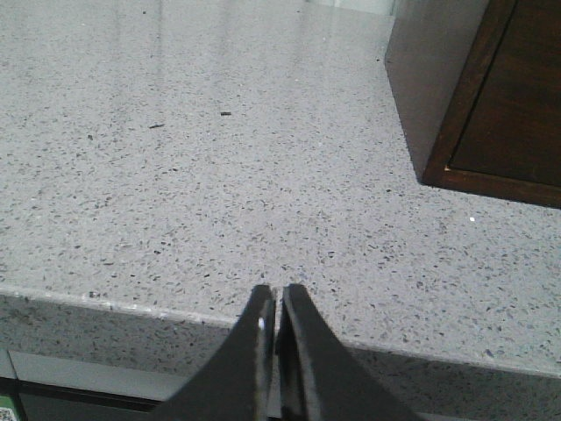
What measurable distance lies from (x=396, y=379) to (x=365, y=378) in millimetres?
119

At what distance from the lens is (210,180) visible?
0.249 meters

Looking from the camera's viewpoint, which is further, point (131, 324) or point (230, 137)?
point (230, 137)

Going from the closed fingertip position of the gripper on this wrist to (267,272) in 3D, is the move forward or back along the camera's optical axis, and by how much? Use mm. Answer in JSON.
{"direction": "forward", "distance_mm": 79}

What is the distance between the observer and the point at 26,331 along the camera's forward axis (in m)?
0.181

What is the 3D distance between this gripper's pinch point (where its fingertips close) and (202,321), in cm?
6.6

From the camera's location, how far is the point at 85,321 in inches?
6.90

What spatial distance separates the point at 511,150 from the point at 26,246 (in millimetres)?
255

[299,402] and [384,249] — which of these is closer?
[299,402]

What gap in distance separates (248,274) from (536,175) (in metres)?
0.183

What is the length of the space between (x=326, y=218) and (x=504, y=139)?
11.2 cm

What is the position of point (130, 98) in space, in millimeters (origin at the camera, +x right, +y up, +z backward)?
(-112, 70, -324)

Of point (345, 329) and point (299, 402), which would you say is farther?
point (345, 329)

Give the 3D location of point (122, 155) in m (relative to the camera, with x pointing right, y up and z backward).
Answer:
(-0.095, 0.022, -0.259)

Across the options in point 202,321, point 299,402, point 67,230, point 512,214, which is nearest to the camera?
point 299,402

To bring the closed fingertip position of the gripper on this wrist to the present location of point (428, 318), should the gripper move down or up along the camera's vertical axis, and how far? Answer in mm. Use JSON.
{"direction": "down", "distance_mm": 20}

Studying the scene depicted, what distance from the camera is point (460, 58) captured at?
0.235 meters

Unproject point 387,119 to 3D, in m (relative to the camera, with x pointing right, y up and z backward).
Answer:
(0.087, 0.060, -0.353)

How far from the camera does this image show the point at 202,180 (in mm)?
248

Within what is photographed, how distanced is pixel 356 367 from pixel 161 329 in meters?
0.118

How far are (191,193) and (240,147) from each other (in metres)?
0.061

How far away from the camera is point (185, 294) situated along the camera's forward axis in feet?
0.592

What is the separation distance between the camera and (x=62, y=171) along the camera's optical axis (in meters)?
0.239

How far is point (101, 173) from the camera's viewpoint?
0.241m

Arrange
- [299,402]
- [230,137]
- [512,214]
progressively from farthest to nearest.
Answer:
[230,137] > [512,214] > [299,402]

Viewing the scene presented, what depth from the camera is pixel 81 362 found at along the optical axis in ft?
0.621

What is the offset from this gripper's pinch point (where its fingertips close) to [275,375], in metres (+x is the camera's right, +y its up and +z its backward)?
(-0.002, -0.040, -0.056)
